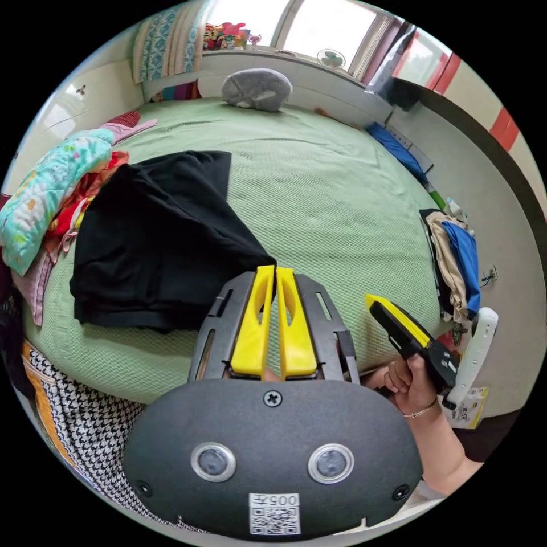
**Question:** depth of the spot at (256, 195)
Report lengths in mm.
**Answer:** 326 mm

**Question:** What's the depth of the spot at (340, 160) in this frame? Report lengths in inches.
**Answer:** 19.5 in

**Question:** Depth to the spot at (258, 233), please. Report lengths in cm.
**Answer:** 29.2 cm

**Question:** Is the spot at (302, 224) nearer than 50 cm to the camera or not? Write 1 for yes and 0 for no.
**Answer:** 1

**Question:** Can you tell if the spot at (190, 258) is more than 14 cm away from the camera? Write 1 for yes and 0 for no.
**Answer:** 1

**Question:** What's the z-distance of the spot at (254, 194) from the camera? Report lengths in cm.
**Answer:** 32.6 cm

